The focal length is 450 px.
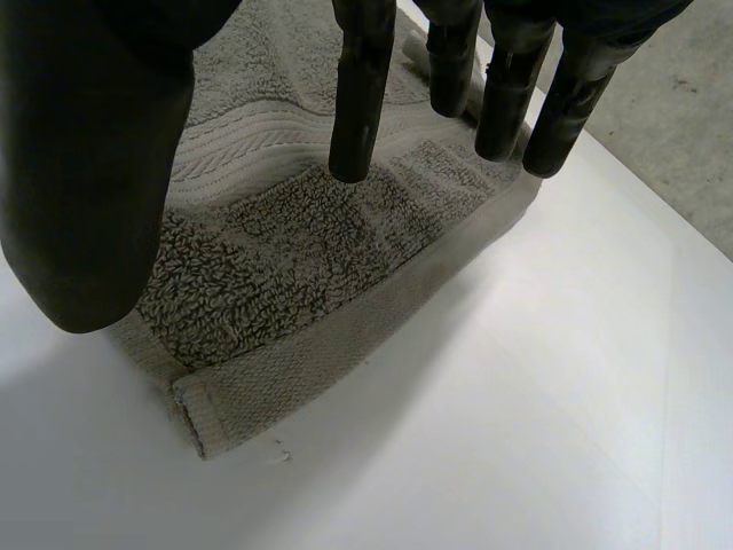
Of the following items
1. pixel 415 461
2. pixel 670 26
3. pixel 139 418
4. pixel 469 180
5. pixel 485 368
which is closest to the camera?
pixel 139 418

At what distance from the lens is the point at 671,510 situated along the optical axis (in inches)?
7.20

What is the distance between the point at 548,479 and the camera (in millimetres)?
157

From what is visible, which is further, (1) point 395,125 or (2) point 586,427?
(1) point 395,125

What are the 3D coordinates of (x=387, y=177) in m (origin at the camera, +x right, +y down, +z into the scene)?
(0.012, -0.044, 0.210)

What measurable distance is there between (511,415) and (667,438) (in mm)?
99

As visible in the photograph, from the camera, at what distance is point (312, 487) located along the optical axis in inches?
4.49

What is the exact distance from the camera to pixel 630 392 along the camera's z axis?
8.35 inches

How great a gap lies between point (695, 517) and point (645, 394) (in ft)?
0.17

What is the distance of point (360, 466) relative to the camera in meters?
0.12

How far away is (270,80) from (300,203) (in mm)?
68

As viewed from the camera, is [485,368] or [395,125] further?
[395,125]

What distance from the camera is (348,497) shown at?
11.7 centimetres

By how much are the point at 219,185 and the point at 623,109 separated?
60.4 cm

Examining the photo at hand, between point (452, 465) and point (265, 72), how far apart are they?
174mm

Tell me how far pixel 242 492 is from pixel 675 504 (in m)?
0.18

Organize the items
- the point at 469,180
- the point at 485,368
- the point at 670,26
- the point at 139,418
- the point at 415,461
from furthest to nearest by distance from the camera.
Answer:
the point at 670,26 → the point at 469,180 → the point at 485,368 → the point at 415,461 → the point at 139,418

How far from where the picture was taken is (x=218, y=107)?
173mm

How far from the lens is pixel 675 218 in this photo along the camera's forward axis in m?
0.56

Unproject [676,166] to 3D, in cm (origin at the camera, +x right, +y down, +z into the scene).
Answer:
(40.1, -13.4, 57.1)

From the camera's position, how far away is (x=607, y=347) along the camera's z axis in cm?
22.5

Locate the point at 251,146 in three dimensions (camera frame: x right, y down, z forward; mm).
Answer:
(-42, -47, 171)

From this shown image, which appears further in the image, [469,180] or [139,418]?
[469,180]
